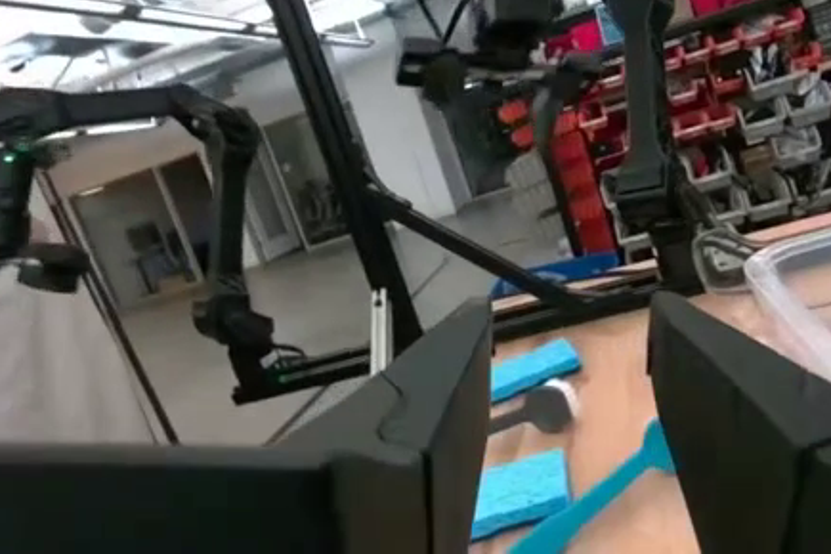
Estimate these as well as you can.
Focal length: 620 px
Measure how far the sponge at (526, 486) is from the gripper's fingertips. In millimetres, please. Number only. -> 373
